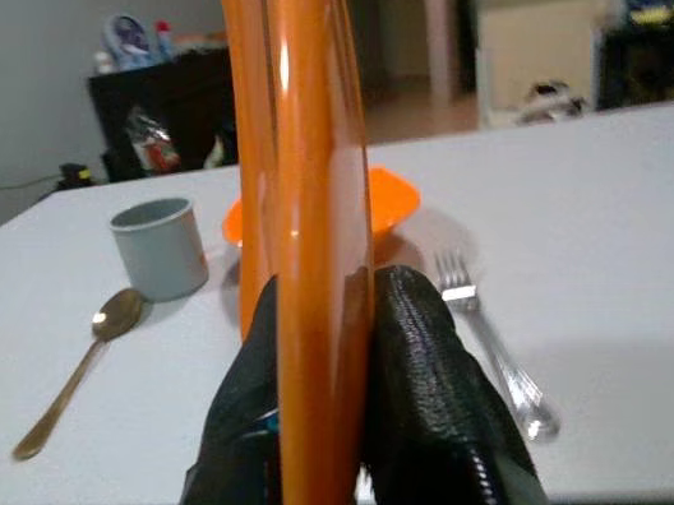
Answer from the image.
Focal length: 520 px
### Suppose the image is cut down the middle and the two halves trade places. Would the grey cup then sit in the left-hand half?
no

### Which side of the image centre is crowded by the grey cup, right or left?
left

